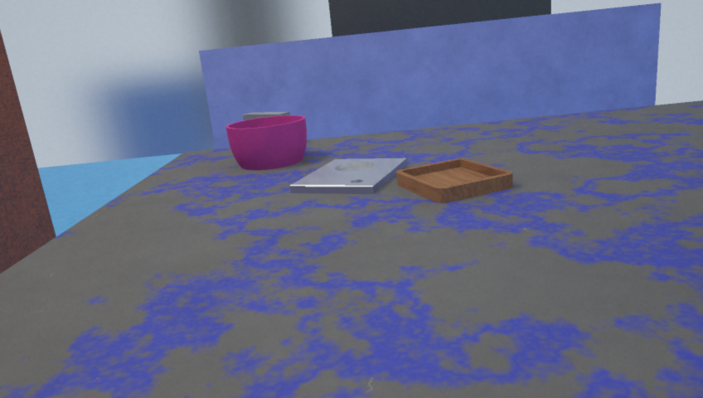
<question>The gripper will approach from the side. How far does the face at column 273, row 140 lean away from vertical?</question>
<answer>about 4 degrees</answer>
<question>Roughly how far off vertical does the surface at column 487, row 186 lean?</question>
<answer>about 0 degrees</answer>
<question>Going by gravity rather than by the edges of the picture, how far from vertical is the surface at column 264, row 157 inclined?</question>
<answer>about 17 degrees</answer>
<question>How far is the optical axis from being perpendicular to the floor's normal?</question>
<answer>about 16 degrees</answer>
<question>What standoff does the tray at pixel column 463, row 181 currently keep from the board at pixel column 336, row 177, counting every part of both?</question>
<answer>about 0.5 inches</answer>
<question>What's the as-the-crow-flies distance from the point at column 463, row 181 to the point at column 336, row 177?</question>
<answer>about 5.1 inches</answer>
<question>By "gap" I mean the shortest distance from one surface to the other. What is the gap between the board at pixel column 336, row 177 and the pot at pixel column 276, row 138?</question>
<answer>about 2.2 inches</answer>
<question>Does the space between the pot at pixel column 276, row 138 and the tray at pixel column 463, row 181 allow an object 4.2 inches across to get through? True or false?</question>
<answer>true</answer>
